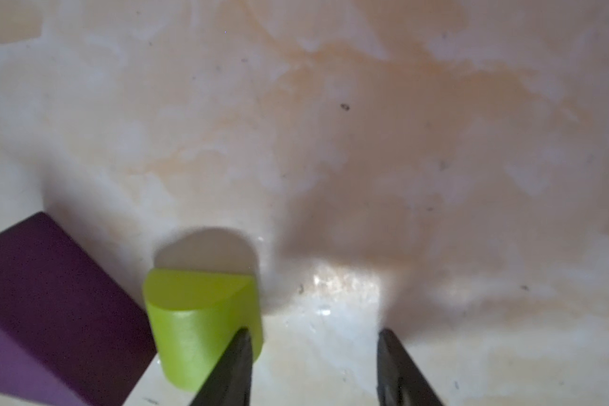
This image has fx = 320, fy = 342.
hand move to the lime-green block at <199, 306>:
left by 3 centimeters, up by 2 centimeters, back by 0 centimeters
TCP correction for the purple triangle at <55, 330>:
left by 7 centimeters, up by 1 centimeter
